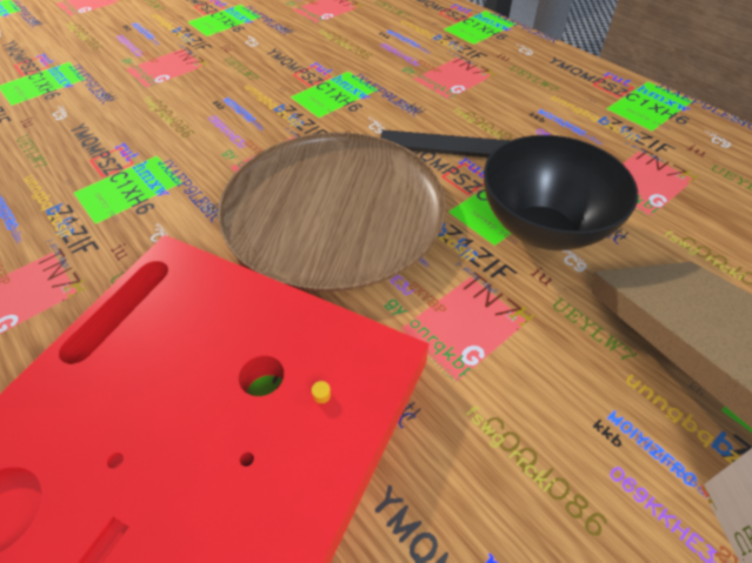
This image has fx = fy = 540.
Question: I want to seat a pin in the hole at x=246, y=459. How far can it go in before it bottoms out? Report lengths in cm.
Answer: 1.5

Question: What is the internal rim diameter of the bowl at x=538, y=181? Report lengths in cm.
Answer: 10.4

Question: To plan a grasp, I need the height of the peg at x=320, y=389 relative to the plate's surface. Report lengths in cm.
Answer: 0.7

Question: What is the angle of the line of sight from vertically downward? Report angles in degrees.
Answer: 38

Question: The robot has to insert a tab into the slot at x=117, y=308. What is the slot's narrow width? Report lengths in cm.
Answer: 2.1

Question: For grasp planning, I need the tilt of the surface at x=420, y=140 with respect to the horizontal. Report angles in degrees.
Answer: 0

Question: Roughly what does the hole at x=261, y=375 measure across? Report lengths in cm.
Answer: 2.7

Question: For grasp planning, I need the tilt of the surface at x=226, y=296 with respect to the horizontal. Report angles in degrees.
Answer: 0

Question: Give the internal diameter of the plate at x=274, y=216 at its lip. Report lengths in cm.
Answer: 17.7

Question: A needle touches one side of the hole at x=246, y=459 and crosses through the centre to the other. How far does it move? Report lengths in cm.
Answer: 0.8

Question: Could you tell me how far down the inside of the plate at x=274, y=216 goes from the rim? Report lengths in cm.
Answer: 1.2

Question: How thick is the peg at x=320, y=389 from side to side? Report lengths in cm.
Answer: 1.0

